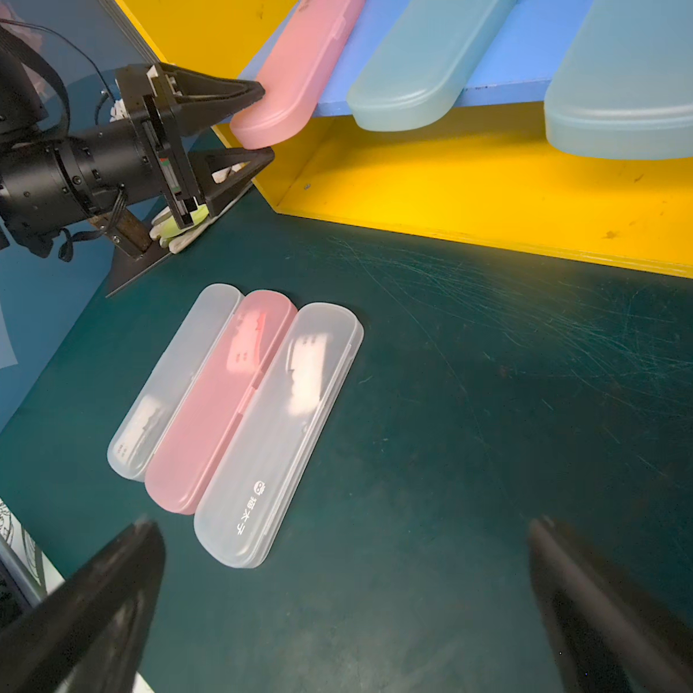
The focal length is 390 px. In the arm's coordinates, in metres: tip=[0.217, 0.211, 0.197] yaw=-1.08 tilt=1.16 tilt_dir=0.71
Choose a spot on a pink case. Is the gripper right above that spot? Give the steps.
Pink case: pixel (183, 463)
Spot straight below the gripper: (478, 601)
Error right in the image: about -0.249 m
Error up in the image: about 0.105 m
Image right, in the arm's axes = (cos(yaw), sin(yaw)) = (cos(-1.08), sin(-1.08)) = (0.471, -0.882)
Image up, in the arm's axes = (-sin(yaw), cos(yaw)) = (0.882, 0.471)
Move = error right * image right + error up * image up = -0.249 * (0.471, -0.882) + 0.105 * (0.882, 0.471) = (-0.025, 0.269) m
Goal = tip + move = (0.217, 0.211) + (-0.025, 0.269) = (0.192, 0.480) m
Length of the move = sqrt((-0.025)^2 + 0.269^2) = 0.270 m
Lined up (within 0.02 m)? 0.270 >= 0.02, so no
